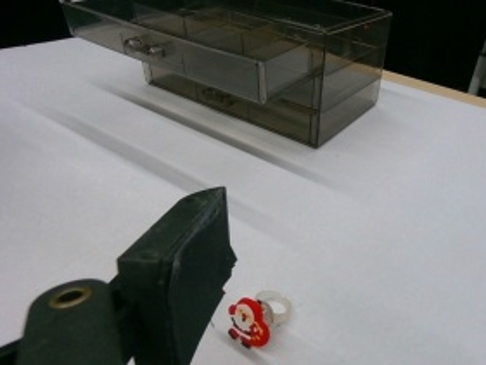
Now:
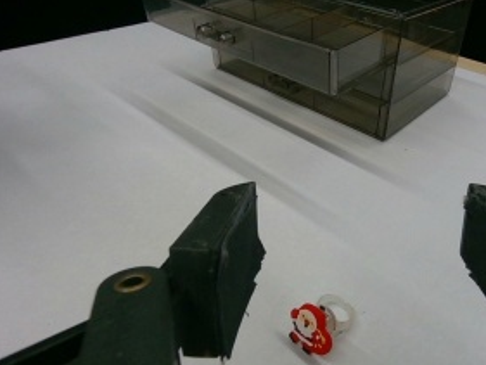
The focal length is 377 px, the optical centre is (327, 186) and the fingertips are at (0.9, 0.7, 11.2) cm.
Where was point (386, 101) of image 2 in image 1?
[316, 110]
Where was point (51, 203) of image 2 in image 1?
out of view
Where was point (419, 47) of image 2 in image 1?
[344, 61]
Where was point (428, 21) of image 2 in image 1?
[351, 37]
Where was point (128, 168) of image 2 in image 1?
[54, 185]
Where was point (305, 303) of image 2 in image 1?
[242, 298]
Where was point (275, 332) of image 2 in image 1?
[215, 331]
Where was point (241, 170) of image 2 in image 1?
[177, 182]
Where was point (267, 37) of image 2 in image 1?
[197, 50]
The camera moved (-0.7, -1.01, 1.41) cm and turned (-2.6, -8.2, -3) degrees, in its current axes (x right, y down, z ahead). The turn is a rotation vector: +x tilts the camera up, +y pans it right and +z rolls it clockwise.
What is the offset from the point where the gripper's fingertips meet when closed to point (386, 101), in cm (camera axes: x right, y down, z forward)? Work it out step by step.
In image 1: (316, 110)
Lens distortion: small
Without the rotation = (316, 110) rotated by (2.6, 8.2, 3) degrees = (375, 92)
Shift in x = 375 - 386 = -11 px
Pixels from centre = 375 - 327 = 48 px
Depth = (focal length · move right - pixels from centre · move ahead) / shift = (377 · (-0.7) - 48 · 1.41) / (-11) = (-263.9 - 67.68) / (-11) = -331.58 / (-11) = 30.1 cm
Right of the camera = (x - centre x) · depth / focal length = (386 - 327) · 30.1 / 377 = 4.7 cm
Down from the camera = (y - centre y) · depth / focal length = (101 - 186) · 30.1 / 377 = -6.8 cm
Offset = (right, down, depth) - fingertips = (4.7, -6.8, 30.1) - (0.9, 0.7, 11.2) = (3.8, -7.5, 18.9) cm
Between the fingers? no
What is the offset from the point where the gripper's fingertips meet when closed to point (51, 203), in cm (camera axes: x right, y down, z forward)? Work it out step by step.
In image 1: out of view, so can't triangulate
Estimated depth ≈ 25.3 cm
Right of the camera ≈ -18.8 cm
Down from the camera ≈ 1.2 cm
Offset = (right, down, depth) - fingertips = (-18.8, 1.2, 25.3) - (0.9, 0.7, 11.2) = (-19.7, 0.5, 14.1) cm
Between the fingers? no
